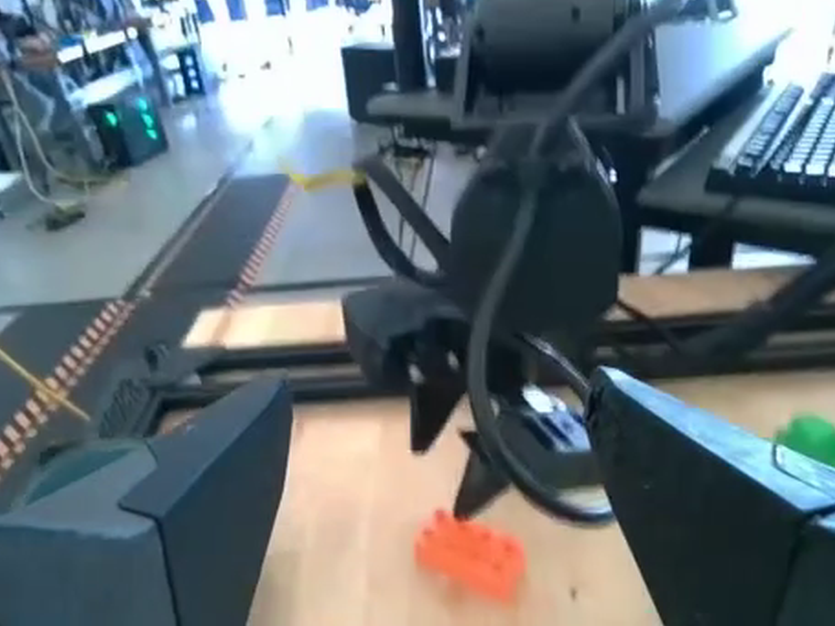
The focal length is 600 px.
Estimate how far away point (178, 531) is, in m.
0.065
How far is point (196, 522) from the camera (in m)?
0.069
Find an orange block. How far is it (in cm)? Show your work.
Location: (464, 551)
Edge pixels: (418, 536), (522, 575)
Apparent span = √((522 - 418)² + (575 - 536)²) = 111 px
Real span ≈ 6.9 cm
Depth = focal length · real span / apparent span = 600 · 6.9 / 111 = 37.3 cm
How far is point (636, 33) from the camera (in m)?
0.237
